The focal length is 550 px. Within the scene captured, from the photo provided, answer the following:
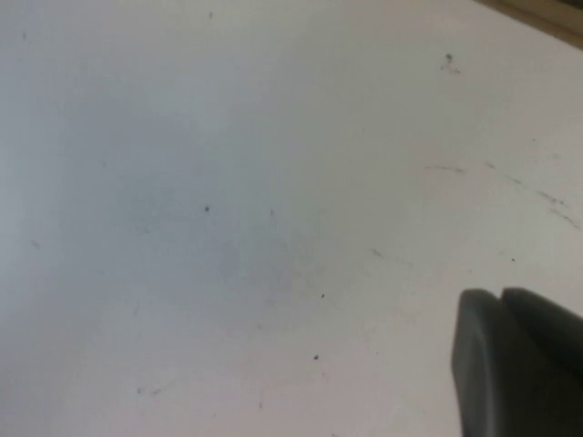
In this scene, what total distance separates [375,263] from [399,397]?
80mm

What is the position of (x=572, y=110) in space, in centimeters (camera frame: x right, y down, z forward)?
(17.7, -7.0, 34.1)

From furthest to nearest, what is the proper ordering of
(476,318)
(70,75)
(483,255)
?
(70,75)
(483,255)
(476,318)

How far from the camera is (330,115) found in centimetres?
38.2

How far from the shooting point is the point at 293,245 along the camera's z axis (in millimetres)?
360

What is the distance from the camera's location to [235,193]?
0.383 meters

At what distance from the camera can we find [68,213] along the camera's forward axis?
1.352 feet

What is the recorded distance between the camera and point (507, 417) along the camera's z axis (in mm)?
68

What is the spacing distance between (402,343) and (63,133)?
0.993 feet

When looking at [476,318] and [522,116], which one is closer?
[476,318]

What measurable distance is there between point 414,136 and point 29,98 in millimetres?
312

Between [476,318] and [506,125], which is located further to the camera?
[506,125]

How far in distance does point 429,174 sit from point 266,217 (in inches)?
4.32

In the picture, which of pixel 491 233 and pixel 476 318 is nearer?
pixel 476 318

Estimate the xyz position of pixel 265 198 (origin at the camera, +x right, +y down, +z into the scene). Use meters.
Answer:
(-0.013, -0.018, 0.375)

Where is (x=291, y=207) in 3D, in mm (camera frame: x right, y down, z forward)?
(5, -12, 369)

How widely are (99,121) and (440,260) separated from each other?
276 mm

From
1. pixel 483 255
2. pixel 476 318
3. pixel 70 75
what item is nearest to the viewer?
pixel 476 318

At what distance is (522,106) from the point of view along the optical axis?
13.76 inches

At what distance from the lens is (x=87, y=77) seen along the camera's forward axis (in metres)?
0.447

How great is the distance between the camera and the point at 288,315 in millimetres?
347

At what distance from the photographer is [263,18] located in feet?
1.379

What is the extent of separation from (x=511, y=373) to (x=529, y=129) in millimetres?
301
